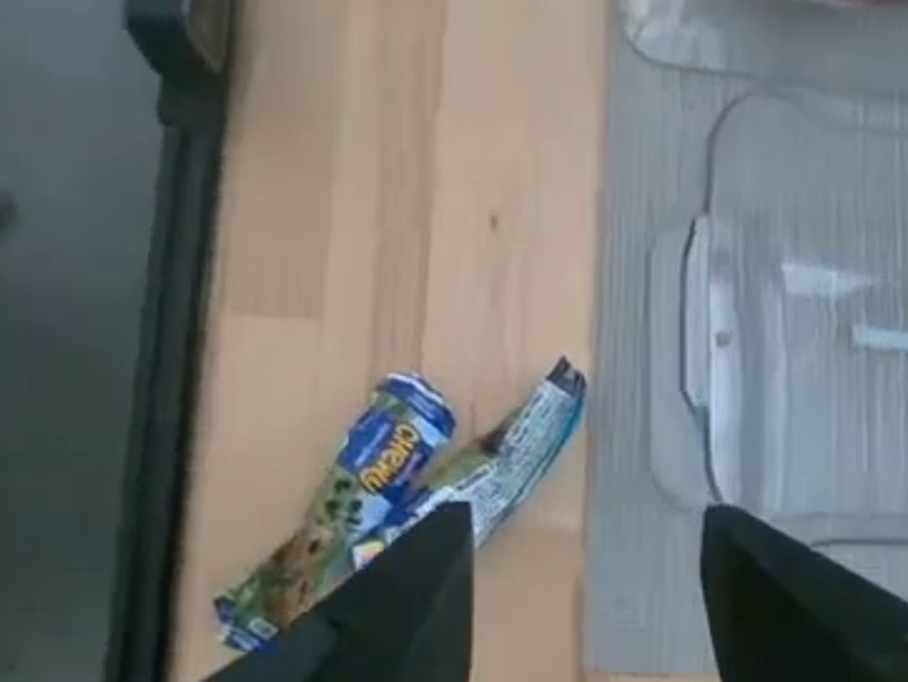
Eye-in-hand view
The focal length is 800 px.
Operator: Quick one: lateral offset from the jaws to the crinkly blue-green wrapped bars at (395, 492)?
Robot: left 6.7 centimeters
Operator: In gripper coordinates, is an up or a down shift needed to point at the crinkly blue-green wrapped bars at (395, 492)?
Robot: down
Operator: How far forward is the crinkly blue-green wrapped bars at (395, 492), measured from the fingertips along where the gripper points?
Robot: 22.5 centimeters
